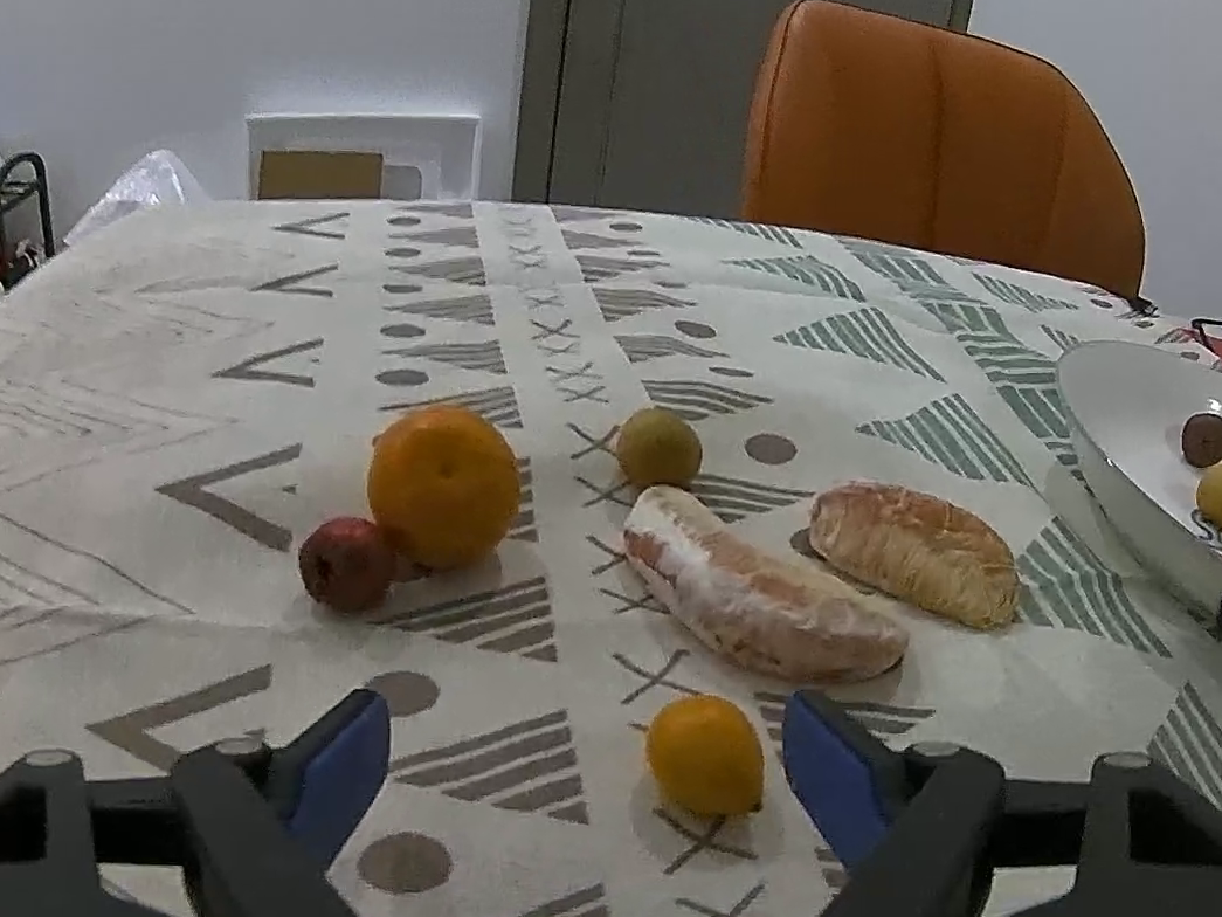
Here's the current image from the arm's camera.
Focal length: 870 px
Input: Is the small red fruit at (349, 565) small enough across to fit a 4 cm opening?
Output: Yes.
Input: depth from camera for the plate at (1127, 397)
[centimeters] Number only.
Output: 34.1
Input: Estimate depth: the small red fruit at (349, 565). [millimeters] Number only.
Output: 210
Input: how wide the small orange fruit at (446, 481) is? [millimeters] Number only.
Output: 40
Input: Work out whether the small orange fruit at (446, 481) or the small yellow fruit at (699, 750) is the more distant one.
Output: small orange fruit
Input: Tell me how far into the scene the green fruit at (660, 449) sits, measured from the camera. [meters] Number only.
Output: 0.264
